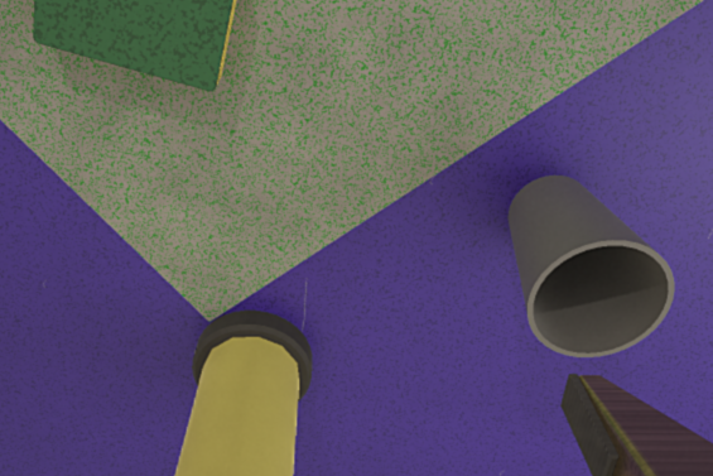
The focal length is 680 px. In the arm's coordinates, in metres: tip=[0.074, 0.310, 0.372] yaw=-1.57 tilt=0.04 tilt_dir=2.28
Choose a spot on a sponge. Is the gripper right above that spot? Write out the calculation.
Sponge: at (141, 29)
Where the gripper would land: (313, 13)
Gap right in the picture ~ -0.092 m
Gap up in the picture ~ -0.004 m
Picture right, in the arm's axes = (cos(yaw), sin(yaw)) = (cos(-1.57), sin(-1.57)) = (0.001, -1.000)
Picture up, in the arm's axes = (-sin(yaw), cos(yaw)) = (1.000, 0.001)
Move = gap right * picture right + gap up * picture up = -0.092 * (0.001, -1.000) + (-0.004) * (1.000, 0.001) = (-0.004, 0.092) m
New position = tip + move = (0.074, 0.310) + (-0.004, 0.092) = (0.070, 0.402) m
Length of the move = sqrt((-0.004)**2 + 0.092**2) = 0.092 m
Lined up (within 0.02 m)? 0.092 >= 0.02, so no
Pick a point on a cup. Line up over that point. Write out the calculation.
Cup: at (589, 283)
Where the gripper would land: (313, 13)
Gap right in the picture ~ 0.173 m
Gap up in the picture ~ -0.144 m
Picture right, in the arm's axes = (cos(yaw), sin(yaw)) = (cos(-1.57), sin(-1.57)) = (0.001, -1.000)
Picture up, in the arm's axes = (-sin(yaw), cos(yaw)) = (1.000, 0.001)
Move = gap right * picture right + gap up * picture up = 0.173 * (0.001, -1.000) + (-0.144) * (1.000, 0.001) = (-0.144, -0.173) m
New position = tip + move = (0.074, 0.310) + (-0.144, -0.173) = (-0.070, 0.137) m
Length of the move = sqrt((-0.144)**2 + (-0.173)**2) = 0.225 m
Lined up before moving (within 0.02 m)? 0.225 >= 0.02, so no
